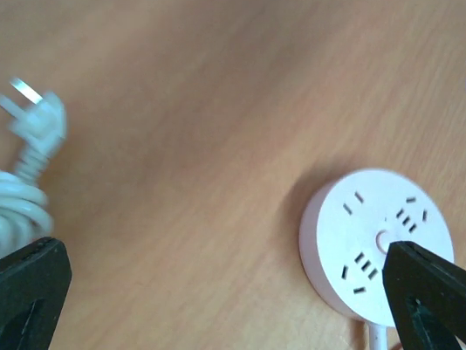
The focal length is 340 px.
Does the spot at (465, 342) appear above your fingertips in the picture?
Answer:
No.
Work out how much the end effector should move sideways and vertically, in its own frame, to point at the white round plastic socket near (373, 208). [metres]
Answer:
Right: 0.098 m, down: 0.071 m.
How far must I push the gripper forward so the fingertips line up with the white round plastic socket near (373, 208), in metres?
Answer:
0.116 m.
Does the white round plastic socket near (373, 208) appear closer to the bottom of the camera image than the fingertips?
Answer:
No.
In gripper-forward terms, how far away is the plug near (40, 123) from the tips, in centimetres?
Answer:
11.7 cm.
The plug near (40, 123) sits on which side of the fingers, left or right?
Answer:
Left.
